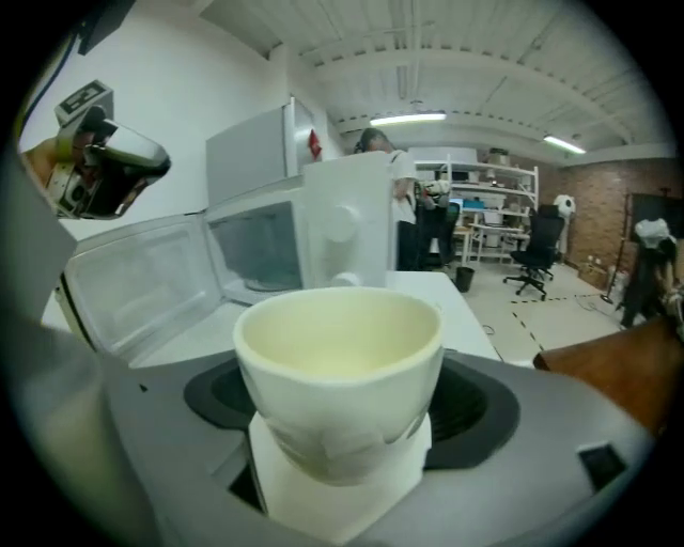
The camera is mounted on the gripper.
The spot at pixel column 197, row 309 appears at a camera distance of 31.8 cm.
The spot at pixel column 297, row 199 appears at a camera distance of 22.4 cm.
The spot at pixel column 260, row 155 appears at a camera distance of 59.6 cm.
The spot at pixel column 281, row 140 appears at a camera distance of 56.5 cm.
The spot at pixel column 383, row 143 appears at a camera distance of 108.1 cm.
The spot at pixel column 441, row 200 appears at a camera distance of 131.5 cm.
